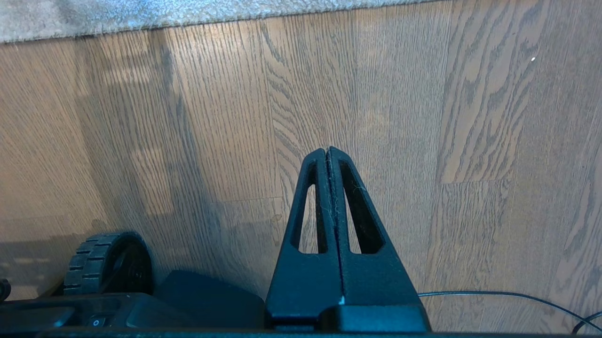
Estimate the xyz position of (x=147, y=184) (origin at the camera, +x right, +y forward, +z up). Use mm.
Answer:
(-253, 495, -20)

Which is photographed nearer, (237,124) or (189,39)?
(189,39)

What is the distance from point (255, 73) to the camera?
42.3 centimetres

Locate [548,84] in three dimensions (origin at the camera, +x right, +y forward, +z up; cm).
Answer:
(35.1, 42.7, 12.6)

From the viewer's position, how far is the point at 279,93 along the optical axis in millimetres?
433

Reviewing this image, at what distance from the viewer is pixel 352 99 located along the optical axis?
1.425ft

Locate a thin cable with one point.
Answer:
[494,293]

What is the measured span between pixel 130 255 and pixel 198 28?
36.0 cm

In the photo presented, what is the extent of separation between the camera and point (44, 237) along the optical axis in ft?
1.766

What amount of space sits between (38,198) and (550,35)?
0.815 metres

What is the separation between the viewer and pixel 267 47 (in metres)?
0.408

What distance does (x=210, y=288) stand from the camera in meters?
0.515

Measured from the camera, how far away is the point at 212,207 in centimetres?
51.1

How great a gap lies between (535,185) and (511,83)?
7.21 inches

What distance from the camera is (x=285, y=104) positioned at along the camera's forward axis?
0.440 metres

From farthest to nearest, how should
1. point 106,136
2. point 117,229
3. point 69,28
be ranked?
point 117,229, point 106,136, point 69,28

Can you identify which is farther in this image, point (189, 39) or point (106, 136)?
point (106, 136)

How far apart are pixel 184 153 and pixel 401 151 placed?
33.7 centimetres
